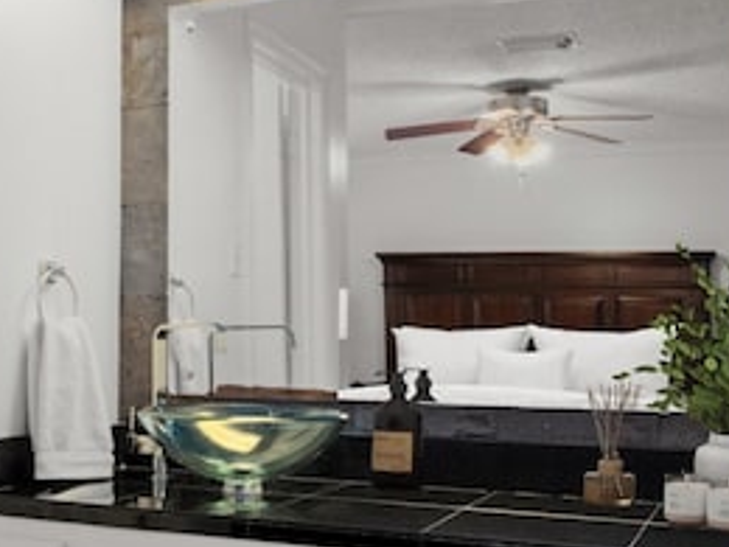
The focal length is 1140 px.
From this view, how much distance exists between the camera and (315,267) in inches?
102

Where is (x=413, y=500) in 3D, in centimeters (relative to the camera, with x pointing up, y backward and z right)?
(-45, -225, 9)

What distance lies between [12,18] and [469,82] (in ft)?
3.23

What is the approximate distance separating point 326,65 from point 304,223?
14.0 inches

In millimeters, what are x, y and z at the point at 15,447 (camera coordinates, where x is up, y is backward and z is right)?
(-370, -2343, -743)

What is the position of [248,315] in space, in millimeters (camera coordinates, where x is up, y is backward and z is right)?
(-98, -2662, -273)

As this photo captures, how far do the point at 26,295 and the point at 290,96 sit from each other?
0.76 metres

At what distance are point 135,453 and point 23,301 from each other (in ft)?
1.56

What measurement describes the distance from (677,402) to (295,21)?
47.6 inches

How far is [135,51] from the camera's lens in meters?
2.79

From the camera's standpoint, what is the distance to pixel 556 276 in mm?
2387

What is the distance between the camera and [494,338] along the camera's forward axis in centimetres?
243

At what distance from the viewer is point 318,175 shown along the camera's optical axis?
262 cm

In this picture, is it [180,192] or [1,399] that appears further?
[180,192]

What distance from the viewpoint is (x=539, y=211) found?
7.95 feet

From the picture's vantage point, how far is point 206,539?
6.65ft

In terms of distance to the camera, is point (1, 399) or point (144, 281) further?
point (144, 281)

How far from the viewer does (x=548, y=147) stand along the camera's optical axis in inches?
95.8

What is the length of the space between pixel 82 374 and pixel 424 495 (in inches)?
30.3

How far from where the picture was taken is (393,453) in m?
2.40
